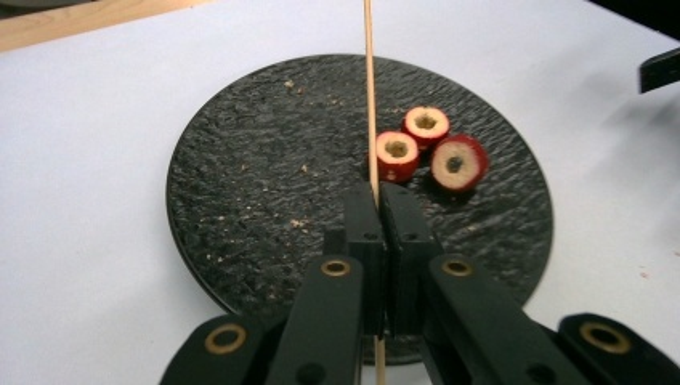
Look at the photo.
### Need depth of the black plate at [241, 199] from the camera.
roughly 183 mm

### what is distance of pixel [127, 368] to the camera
roughly 145 mm

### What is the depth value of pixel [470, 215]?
roughly 194 mm

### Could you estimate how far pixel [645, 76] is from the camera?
roughly 256 mm

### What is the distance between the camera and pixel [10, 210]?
roughly 184 mm

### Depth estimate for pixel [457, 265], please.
roughly 72 mm

